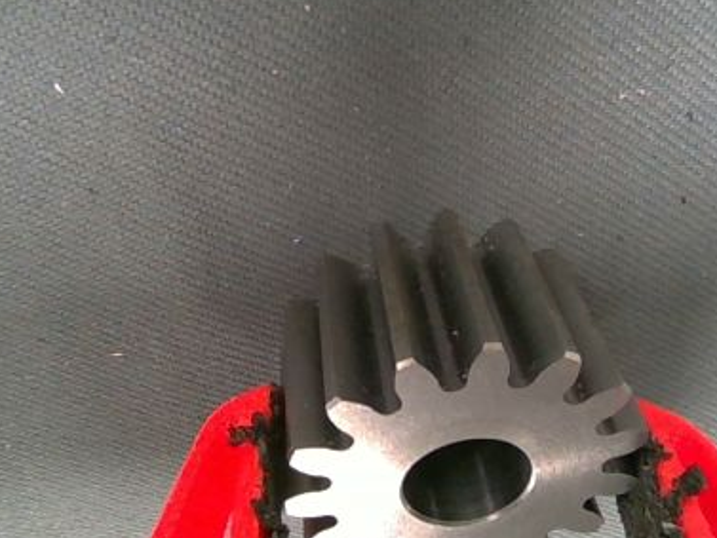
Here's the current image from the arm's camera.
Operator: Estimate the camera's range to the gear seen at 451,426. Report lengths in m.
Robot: 0.075
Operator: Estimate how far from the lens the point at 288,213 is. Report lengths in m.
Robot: 0.089
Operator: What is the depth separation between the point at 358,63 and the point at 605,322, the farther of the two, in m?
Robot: 0.027
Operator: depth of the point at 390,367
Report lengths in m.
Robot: 0.075
